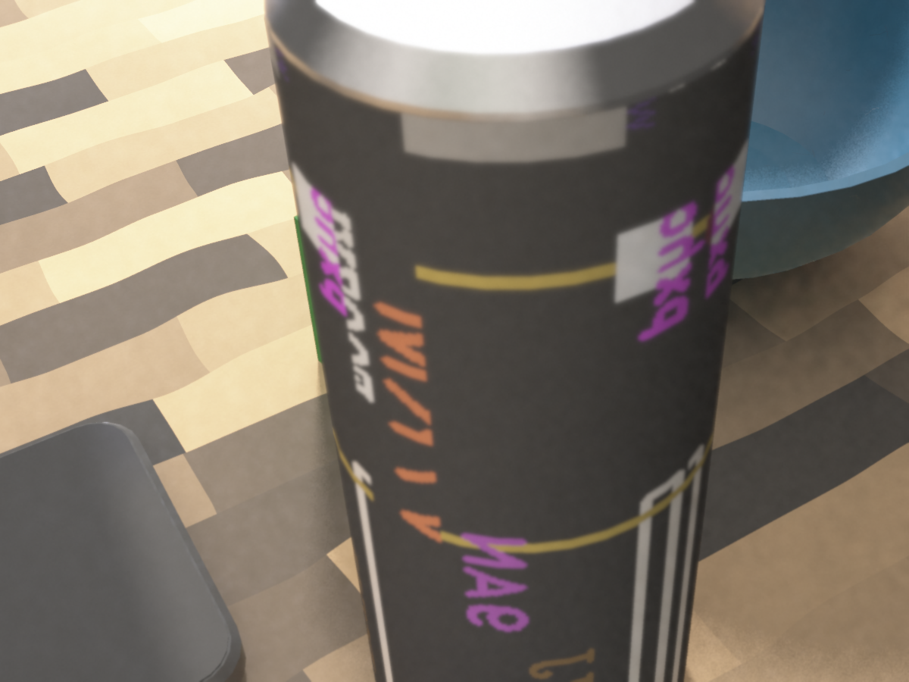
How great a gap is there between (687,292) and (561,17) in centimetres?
3.5

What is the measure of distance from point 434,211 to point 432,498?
4.5 centimetres

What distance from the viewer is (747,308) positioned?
29.3 centimetres

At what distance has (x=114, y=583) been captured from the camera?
0.772 ft

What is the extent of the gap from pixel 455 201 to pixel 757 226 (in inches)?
5.49

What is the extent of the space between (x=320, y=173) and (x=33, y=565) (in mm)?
134

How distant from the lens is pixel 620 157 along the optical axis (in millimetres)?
126

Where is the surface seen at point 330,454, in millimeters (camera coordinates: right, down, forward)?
(-25, 23, 267)

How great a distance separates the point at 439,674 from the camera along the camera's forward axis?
0.619ft

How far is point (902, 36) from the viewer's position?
314 millimetres

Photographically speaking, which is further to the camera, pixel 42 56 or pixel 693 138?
pixel 42 56

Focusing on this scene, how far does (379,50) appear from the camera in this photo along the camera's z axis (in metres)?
0.124

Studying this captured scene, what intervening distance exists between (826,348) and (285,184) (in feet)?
0.462

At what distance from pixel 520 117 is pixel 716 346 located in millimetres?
51

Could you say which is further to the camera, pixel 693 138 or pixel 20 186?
pixel 20 186

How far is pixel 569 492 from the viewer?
15.7 cm

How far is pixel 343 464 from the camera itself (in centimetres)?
17.7

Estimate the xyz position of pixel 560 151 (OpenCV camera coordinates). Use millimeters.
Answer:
(10, -18, 123)

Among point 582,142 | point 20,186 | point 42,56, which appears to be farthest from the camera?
point 42,56

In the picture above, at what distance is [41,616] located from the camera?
23.1 cm

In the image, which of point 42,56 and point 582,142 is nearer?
point 582,142

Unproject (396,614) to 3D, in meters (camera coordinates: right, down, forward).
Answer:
(-0.008, 0.039, 0.186)

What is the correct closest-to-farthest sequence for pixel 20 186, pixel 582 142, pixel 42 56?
pixel 582 142
pixel 20 186
pixel 42 56
